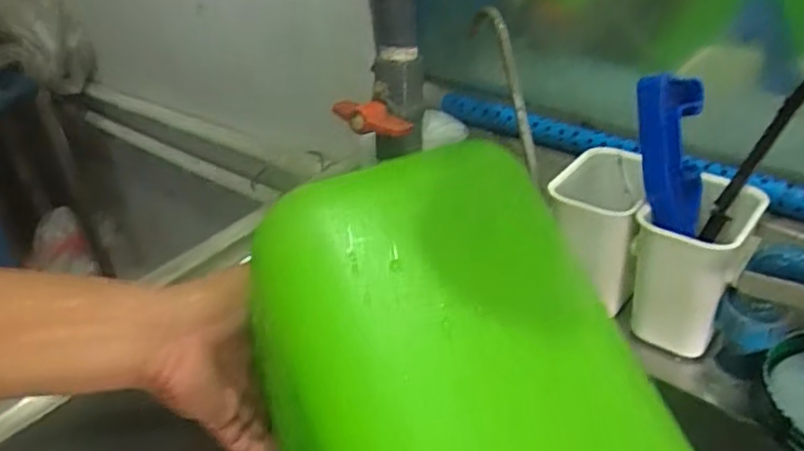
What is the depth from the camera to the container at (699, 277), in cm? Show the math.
Opposite edges: (723, 176), (643, 340)
True span across the view ≈ 13.6 cm
Span in pixels = √((723 − 643)² + (340 − 176)²) = 182 px
Focal length ≈ 690 px
Distance = focal length × true span / span in pixels = 690 × 13.6 / 182 = 51.6 cm
